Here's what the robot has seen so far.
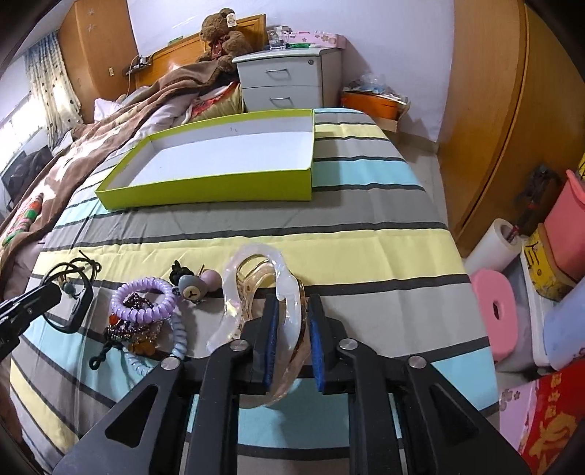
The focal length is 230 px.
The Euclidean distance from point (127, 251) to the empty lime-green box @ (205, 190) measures 10.2 centimeters.
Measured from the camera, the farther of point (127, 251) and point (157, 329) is point (127, 251).
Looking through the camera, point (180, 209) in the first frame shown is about 20.6 centimeters away.
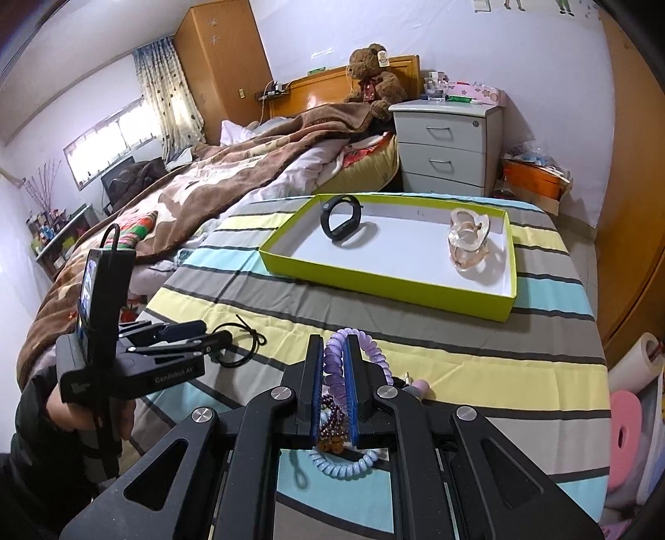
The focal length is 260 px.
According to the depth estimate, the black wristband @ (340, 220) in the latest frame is 36.9 centimeters from the camera.
